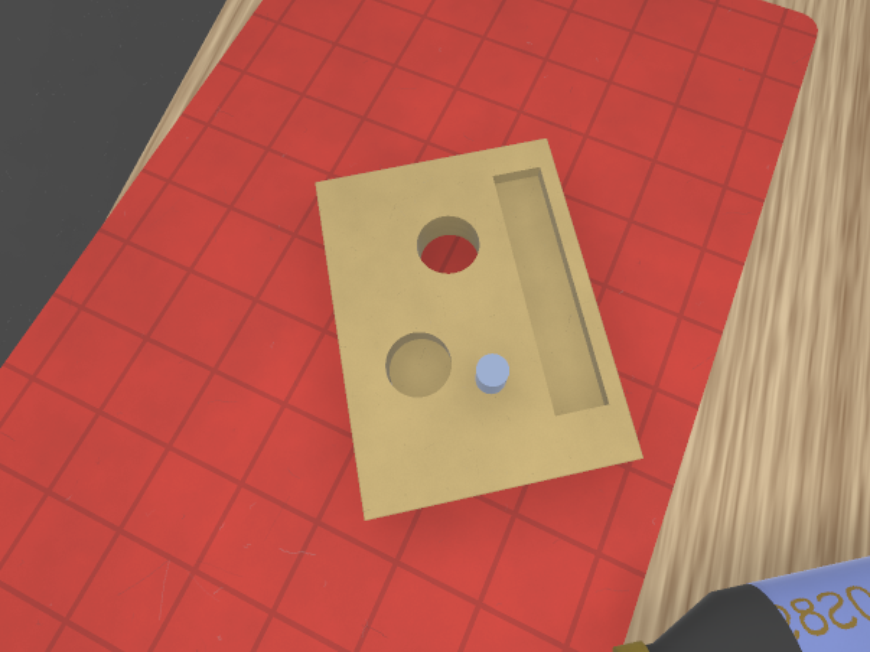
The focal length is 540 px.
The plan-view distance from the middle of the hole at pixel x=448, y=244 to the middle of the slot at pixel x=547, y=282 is 6 cm.
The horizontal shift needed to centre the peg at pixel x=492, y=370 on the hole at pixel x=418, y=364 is 4 cm.
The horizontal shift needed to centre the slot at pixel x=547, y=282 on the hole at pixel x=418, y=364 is 9 cm.
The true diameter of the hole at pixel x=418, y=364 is 4 cm.
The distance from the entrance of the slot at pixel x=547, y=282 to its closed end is 1 cm.
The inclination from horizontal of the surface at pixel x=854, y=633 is 18 degrees.
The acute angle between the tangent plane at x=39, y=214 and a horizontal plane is 90 degrees.
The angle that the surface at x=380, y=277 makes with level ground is 0 degrees.
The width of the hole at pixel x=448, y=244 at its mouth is 4 cm.
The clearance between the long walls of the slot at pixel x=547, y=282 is 3 cm.
